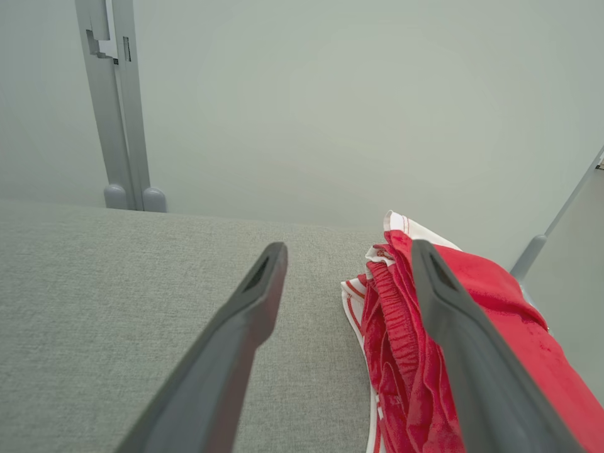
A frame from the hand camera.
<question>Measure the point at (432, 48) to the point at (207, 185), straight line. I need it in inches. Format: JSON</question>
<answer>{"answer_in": 19.4}</answer>
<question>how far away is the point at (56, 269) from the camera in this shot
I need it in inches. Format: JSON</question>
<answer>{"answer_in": 10.4}</answer>
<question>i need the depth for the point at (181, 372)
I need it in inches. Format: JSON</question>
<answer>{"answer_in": 2.6}</answer>
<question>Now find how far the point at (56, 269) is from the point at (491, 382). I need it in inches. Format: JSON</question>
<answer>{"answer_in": 12.3}</answer>
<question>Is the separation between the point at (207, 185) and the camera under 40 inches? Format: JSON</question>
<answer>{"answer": true}</answer>
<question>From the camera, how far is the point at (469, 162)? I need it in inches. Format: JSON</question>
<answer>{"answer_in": 25.2}</answer>
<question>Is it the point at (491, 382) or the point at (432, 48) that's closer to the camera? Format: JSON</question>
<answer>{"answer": "point at (491, 382)"}</answer>
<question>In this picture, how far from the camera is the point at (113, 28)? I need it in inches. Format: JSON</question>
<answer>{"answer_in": 19.5}</answer>
